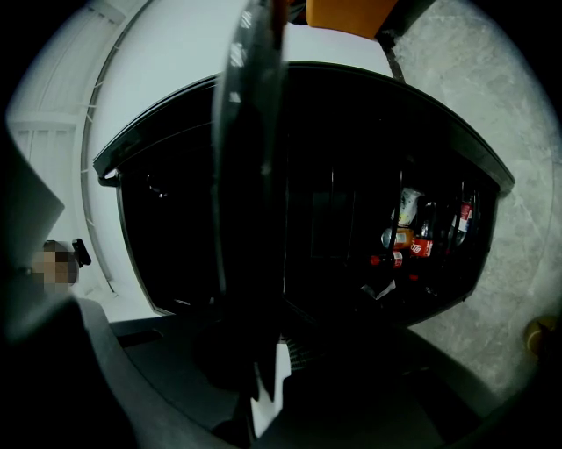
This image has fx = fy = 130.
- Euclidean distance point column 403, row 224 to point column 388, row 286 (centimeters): 20.0
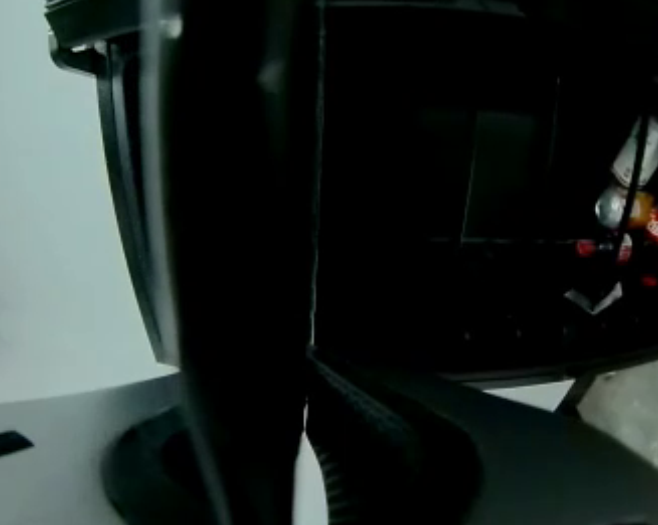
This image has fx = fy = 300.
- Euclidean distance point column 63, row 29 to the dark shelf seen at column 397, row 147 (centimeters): 46.4
